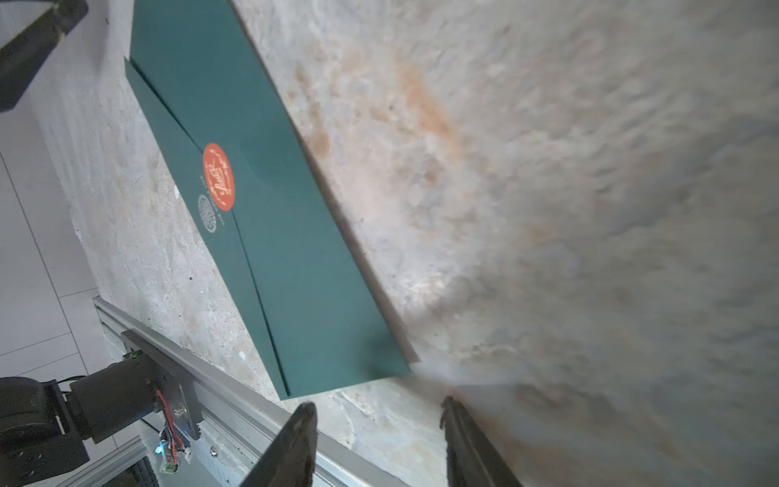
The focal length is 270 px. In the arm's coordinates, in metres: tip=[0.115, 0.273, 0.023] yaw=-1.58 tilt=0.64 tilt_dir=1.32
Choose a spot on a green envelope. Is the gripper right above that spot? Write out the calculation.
Green envelope: at (198, 80)
Spot straight below the gripper: (401, 387)
Gap right in the picture ≈ -0.118 m
Gap up in the picture ≈ 0.112 m
Picture right, in the arm's axes = (cos(yaw), sin(yaw)) = (cos(-1.58), sin(-1.58)) = (-0.009, -1.000)
Picture up, in the arm's axes = (-sin(yaw), cos(yaw)) = (1.000, -0.009)
Move = gap right × picture right + gap up × picture up = -0.118 × (-0.009, -1.000) + 0.112 × (1.000, -0.009) = (0.113, 0.117) m
New position = tip + move = (0.115, 0.273) + (0.113, 0.117) = (0.228, 0.390) m
Length of the move = √(0.113² + 0.117²) = 0.163 m
Lined up (within 0.02 m)? 0.163 ≥ 0.02, so no
